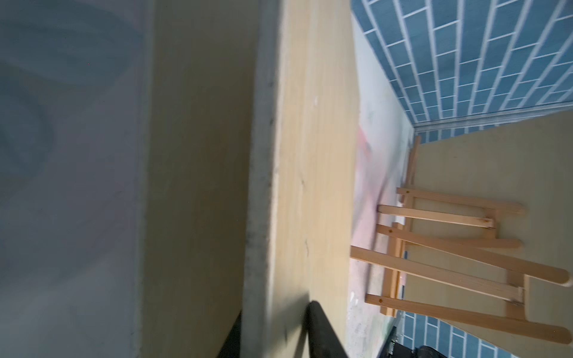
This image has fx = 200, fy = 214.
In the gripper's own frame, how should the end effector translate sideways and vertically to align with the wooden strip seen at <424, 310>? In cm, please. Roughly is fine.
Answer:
right: 27 cm / down: 26 cm
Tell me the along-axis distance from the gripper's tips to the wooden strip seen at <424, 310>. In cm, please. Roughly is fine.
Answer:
17 cm
